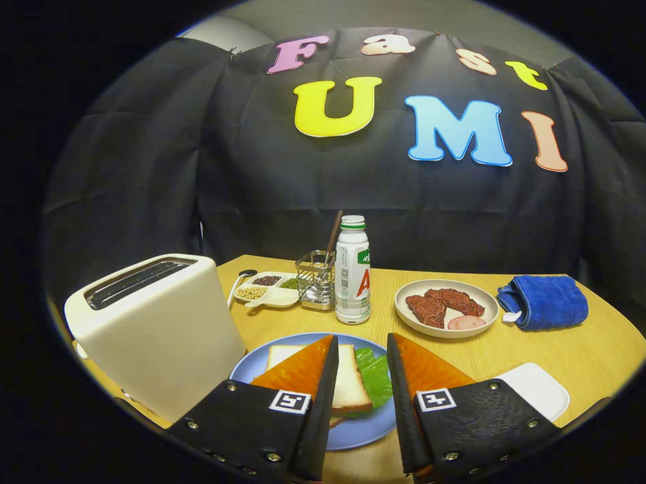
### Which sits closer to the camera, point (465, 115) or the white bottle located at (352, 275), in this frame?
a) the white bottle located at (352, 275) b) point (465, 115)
a)

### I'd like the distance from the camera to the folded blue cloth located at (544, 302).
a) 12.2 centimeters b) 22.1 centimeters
b)

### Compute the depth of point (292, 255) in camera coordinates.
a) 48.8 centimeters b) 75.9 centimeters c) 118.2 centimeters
b)

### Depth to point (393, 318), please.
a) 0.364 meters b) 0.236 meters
a)

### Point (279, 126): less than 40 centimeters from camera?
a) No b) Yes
a)

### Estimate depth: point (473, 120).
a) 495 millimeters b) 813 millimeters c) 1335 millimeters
a)

